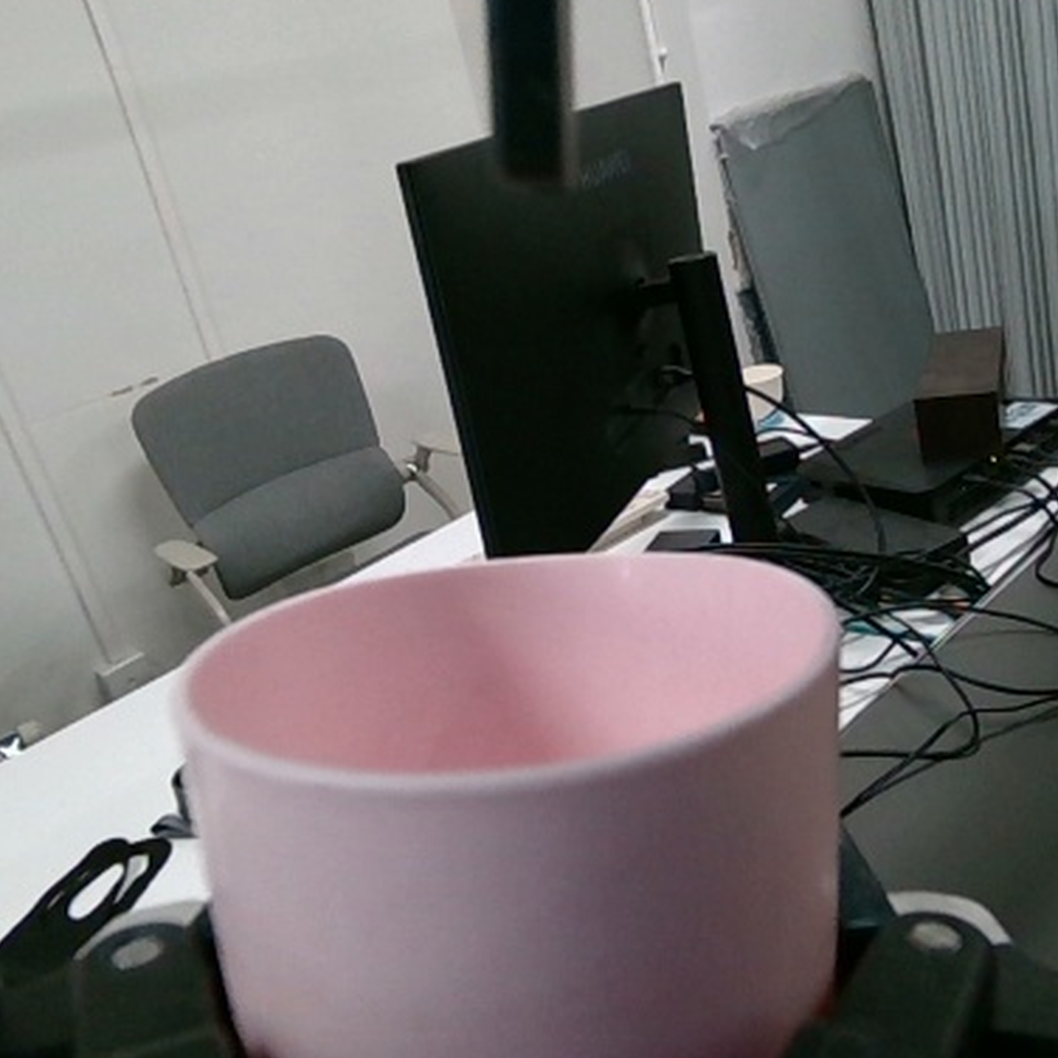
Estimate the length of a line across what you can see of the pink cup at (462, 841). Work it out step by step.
Physical size ~ 6.0 cm
Opposite edges: (204, 841), (834, 841)
Apparent size = 834 - 204 = 630 px
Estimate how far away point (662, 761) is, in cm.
9.0
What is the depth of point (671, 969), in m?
0.094
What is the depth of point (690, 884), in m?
0.093
